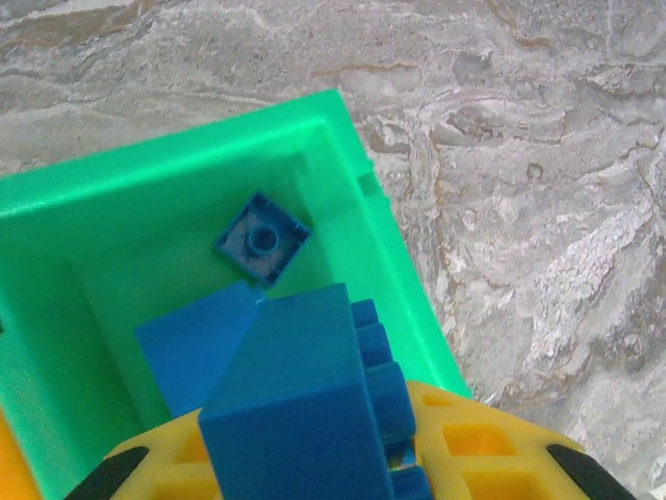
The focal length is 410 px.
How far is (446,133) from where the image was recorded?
24.5cm

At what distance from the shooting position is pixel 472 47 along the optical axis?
25.9 centimetres

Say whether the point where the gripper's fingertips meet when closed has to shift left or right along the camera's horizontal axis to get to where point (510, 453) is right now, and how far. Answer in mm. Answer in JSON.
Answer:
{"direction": "right", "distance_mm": 25}

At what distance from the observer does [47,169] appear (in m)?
0.108

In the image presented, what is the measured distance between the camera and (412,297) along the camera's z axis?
138 millimetres

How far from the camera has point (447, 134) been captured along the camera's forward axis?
0.804 ft

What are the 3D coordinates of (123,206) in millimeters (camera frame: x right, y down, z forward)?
(-69, -14, 131)

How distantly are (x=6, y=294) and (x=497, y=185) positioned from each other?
24.3cm

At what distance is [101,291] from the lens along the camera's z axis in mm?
174

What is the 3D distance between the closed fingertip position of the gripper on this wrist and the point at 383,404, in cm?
3.6

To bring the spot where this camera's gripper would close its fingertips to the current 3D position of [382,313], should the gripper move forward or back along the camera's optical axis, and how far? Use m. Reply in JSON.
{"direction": "forward", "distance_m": 0.058}

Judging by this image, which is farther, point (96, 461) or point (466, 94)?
point (466, 94)

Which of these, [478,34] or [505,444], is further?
[478,34]

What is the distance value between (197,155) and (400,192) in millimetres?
133

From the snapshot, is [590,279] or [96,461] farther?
[590,279]

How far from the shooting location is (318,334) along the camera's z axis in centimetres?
6.9

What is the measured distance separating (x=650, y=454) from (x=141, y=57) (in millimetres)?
385

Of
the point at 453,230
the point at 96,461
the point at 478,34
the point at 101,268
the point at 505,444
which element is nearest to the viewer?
the point at 505,444

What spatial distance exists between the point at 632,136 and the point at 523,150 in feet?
0.339

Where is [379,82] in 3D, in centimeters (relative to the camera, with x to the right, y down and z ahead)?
(2.4, -9.6, 23.4)

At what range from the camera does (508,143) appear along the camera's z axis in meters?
0.259

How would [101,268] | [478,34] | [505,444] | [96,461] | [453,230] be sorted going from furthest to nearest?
[478,34] > [453,230] > [101,268] > [96,461] > [505,444]

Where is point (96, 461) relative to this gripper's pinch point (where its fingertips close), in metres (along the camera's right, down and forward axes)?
(-0.067, 0.023, 0.017)

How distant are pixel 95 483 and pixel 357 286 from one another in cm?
11.8

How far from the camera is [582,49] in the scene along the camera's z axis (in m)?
0.290

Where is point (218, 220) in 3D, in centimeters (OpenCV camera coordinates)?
(-5.6, -1.4, 19.1)

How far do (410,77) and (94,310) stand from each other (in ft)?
0.677
